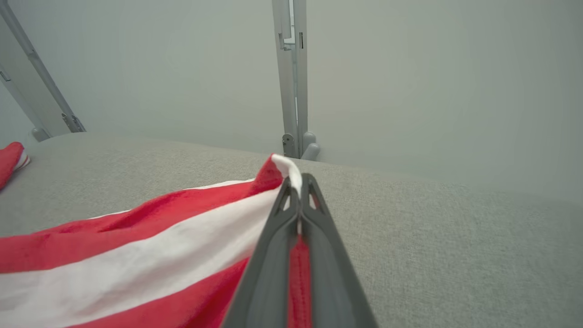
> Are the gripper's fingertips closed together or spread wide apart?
Closed together
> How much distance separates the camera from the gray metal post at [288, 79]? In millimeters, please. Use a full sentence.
From where the picture was taken, the gray metal post at [288, 79] is about 594 mm away.
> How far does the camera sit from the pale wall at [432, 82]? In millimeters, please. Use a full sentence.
The camera is separated from the pale wall at [432, 82] by 500 mm.
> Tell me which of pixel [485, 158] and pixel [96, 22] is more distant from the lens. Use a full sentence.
Comparing how far pixel [485, 158] and pixel [96, 22] are from the camera, the farther is pixel [96, 22].
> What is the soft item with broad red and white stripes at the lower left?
It is a piece of striped fabric, possibly a garment.
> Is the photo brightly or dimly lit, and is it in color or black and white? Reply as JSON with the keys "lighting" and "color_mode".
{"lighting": "bright", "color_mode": "color"}
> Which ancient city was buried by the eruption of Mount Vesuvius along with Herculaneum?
Pompeii
